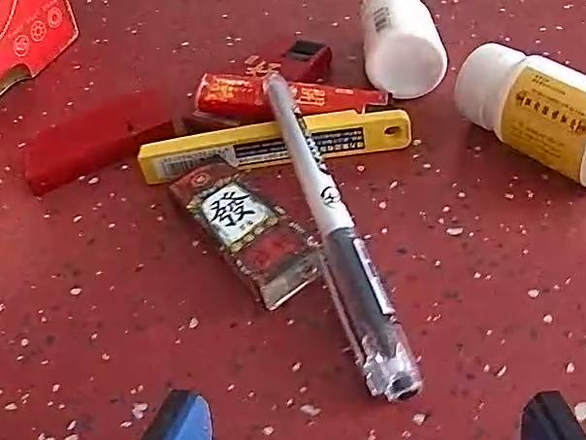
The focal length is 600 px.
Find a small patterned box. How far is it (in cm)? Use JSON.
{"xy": [251, 225], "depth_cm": 18.8}
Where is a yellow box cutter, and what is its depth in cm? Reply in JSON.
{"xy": [276, 147], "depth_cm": 21.6}
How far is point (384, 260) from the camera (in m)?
0.187
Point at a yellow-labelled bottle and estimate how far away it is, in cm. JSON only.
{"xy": [545, 116], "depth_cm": 18.7}
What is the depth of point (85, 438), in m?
0.153
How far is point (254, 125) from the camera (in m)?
0.217
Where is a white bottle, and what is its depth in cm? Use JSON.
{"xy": [404, 39], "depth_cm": 21.9}
